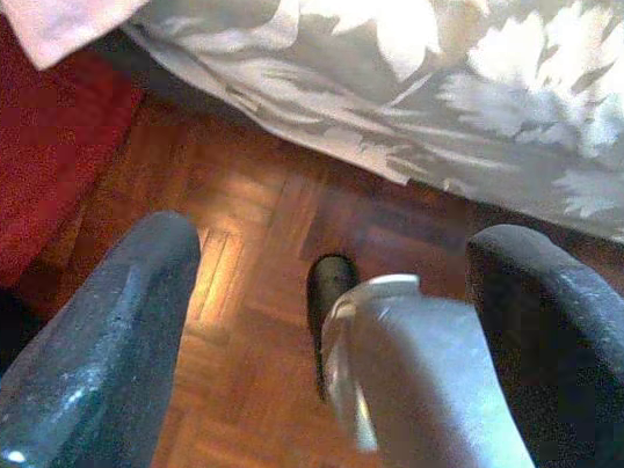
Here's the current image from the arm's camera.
From the camera, how far is the spot at [419, 239]? Report lengths in inches. Answer: Roughly 24.4 inches from the viewpoint.
Depth estimate for the spot at [287, 431], please. Report lengths in inches. Answer: 25.2 inches or so.
what depth is the spot at [430, 207] at
Report lengths in inches. Answer: 24.2 inches.
depth from camera for the wooden parquet floor @ [241, 289]
Report lengths in inches. Answer: Roughly 24.9 inches from the viewpoint.
